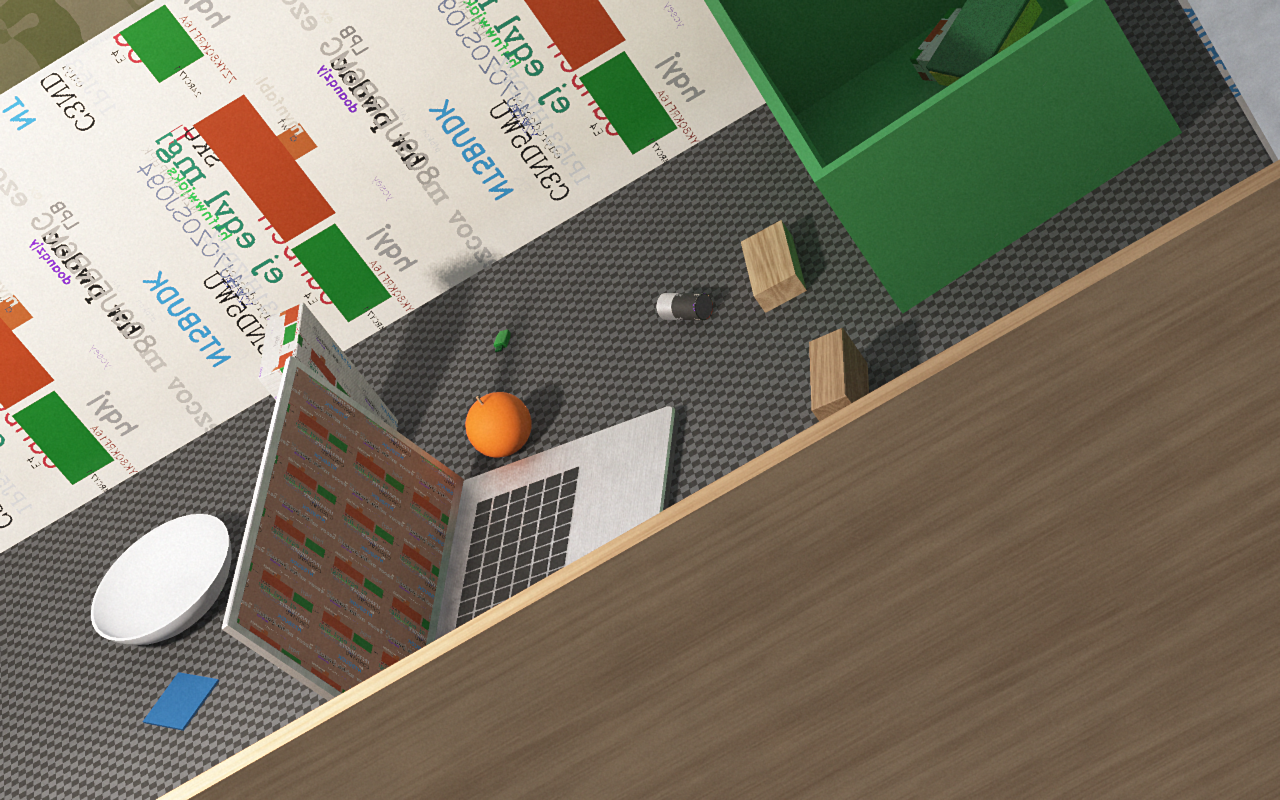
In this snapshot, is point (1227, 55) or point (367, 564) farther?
point (1227, 55)

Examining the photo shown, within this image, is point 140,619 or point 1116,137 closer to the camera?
point 1116,137

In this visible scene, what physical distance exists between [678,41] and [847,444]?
1065 millimetres

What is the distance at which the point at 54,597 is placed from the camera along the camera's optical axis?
12.513ft

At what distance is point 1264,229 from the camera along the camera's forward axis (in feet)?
8.98

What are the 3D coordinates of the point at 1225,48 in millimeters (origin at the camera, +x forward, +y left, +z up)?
(4733, -741, 445)

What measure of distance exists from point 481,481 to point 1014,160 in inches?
23.57

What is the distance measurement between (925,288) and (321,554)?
23.49 inches

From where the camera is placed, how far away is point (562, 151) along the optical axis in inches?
150.37

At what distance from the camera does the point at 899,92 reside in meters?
3.65

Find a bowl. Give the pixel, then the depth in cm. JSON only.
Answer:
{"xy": [163, 581], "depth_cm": 371.6}

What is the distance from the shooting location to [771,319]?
3.50 metres

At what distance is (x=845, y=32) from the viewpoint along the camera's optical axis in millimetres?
3685

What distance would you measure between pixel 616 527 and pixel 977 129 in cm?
48.2

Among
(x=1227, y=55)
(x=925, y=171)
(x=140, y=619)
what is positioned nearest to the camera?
(x=925, y=171)

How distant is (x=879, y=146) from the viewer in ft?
10.84

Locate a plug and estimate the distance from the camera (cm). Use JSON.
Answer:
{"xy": [502, 340], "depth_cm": 370.1}

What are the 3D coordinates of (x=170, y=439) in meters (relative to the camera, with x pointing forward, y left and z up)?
(3.940, 0.495, -0.042)

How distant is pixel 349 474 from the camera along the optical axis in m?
3.44
